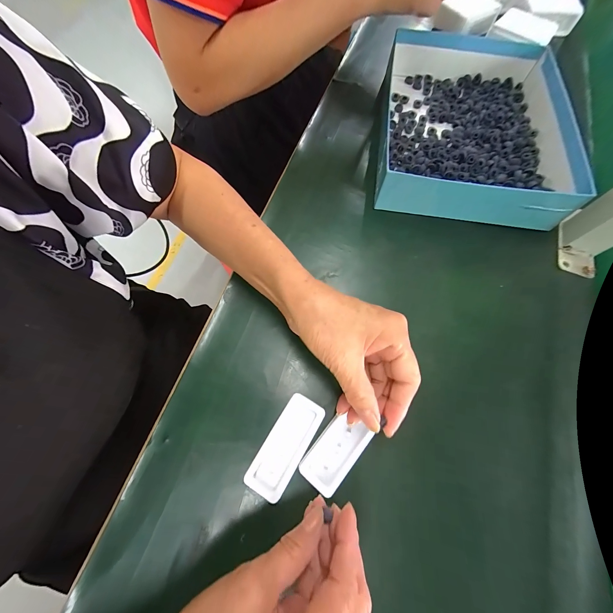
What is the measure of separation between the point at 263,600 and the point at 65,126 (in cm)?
30.3

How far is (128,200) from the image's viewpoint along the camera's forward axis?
219 mm

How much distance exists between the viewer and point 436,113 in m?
0.400

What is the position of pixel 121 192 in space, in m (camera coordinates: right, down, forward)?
(-0.148, -0.091, 0.215)

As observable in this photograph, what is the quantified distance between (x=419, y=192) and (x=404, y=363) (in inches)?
8.42

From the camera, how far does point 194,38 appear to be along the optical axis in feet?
0.922

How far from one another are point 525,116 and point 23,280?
23.69 inches

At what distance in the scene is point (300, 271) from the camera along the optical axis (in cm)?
22.5

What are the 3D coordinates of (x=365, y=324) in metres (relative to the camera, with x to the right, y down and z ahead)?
(0.044, 0.013, 0.200)

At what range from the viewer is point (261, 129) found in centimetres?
46.2

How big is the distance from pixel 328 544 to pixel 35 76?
13.72 inches

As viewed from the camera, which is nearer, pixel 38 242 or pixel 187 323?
pixel 38 242

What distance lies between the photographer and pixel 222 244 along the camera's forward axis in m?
0.270

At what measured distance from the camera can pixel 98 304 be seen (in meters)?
0.191

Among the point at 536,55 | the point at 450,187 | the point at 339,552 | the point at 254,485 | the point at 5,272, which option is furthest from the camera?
the point at 536,55

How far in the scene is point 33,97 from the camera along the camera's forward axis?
15.4cm

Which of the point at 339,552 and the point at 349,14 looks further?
the point at 349,14

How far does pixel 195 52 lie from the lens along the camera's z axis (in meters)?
0.289

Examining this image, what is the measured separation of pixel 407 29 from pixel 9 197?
1.713 feet

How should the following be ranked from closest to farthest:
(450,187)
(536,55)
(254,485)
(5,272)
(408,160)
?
(5,272) → (254,485) → (450,187) → (408,160) → (536,55)

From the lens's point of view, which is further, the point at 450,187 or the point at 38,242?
the point at 450,187

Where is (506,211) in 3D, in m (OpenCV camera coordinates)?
(0.232, -0.110, 0.311)

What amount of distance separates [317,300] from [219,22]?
1.034ft
